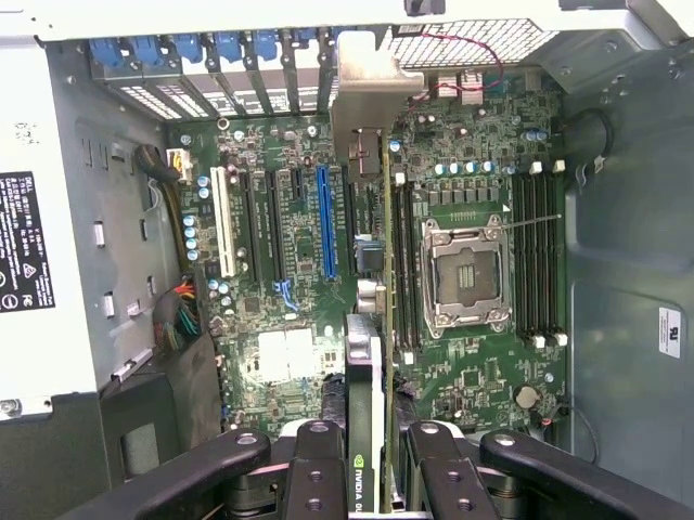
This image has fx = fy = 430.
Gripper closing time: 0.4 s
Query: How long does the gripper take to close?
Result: 0.4 s
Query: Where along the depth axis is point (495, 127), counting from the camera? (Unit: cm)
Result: 35.4 centimetres
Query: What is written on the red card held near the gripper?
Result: The card isn't red; it's black, green and silver, and says NVIDIA
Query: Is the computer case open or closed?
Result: Open
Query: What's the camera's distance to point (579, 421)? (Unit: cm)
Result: 37.5 centimetres
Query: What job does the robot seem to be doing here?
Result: Installing or removing a graphics card
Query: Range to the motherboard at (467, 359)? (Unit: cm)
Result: 37.7 centimetres
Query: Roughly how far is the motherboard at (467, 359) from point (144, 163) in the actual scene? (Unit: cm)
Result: 29.9 centimetres
